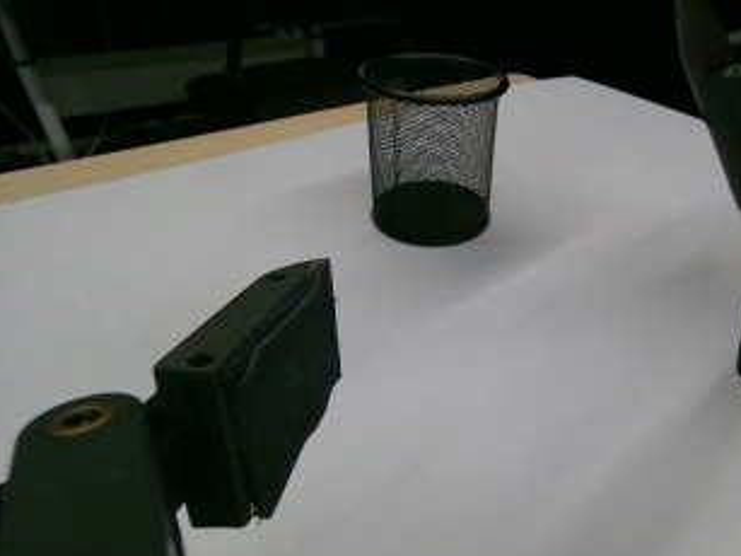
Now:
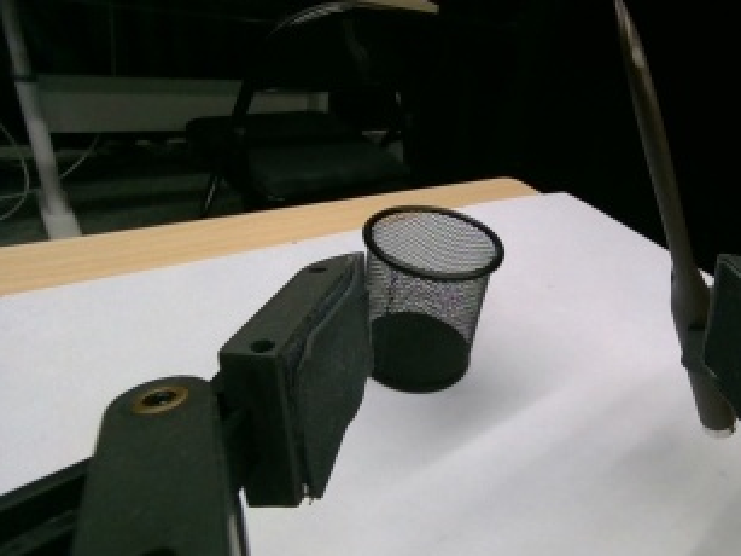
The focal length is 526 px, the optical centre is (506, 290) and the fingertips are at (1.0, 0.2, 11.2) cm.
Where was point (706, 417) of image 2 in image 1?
out of view
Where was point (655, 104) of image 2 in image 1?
out of view
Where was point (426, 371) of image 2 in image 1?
[444, 224]
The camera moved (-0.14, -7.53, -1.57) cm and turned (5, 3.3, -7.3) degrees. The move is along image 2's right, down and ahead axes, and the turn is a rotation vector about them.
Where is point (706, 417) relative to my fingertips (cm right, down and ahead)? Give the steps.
In image 1: out of view, so can't triangulate
Estimated depth ≈ 27.0 cm
Right of the camera = (x - centre x) · depth / focal length = (706 - 506) · 27.0 / 526 = 10.3 cm
Down from the camera = (y - centre y) · depth / focal length = (417 - 290) · 27.0 / 526 = 6.5 cm
Offset = (right, down, depth) - fingertips = (10.3, 6.5, 27.0) - (1.0, 0.2, 11.2) = (9.3, 6.3, 15.8) cm
If I closed now, would that point be between the fingertips? no
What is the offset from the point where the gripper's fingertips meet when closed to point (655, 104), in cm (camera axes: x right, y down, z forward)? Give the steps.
In image 1: out of view, so can't triangulate
Estimated depth ≈ 16.0 cm
Right of the camera = (x - centre x) · depth / focal length = (655 - 506) · 16.0 / 526 = 4.5 cm
Down from the camera = (y - centre y) · depth / focal length = (104 - 290) · 16.0 / 526 = -5.7 cm
Offset = (right, down, depth) - fingertips = (4.5, -5.7, 16.0) - (1.0, 0.2, 11.2) = (3.5, -5.9, 4.8) cm
If I closed now, would that point be between the fingertips? no
